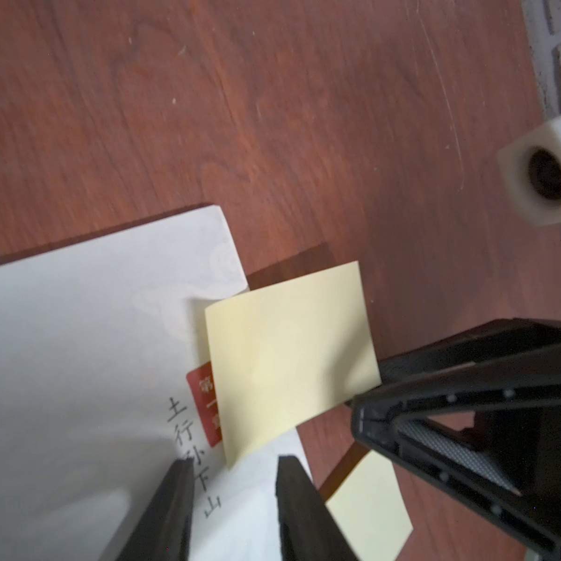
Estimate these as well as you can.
Input: If the screen darkens row by row starting at the bottom, which of the larger sticky note near (293, 355) or the pale yellow square sticky note near (368, 509) goes dark first?
[A] the larger sticky note
[B] the pale yellow square sticky note
Output: B
Input: If a horizontal line swept down the image from its top edge, which would it touch first, the pale yellow square sticky note near (368, 509) or the larger sticky note near (293, 355)?
[A] the pale yellow square sticky note
[B] the larger sticky note
Output: B
Input: If the image centre were the origin and the x-axis pointed left, would the pale yellow square sticky note near (368, 509)'s x value be negative or positive?
[A] negative
[B] positive
Output: A
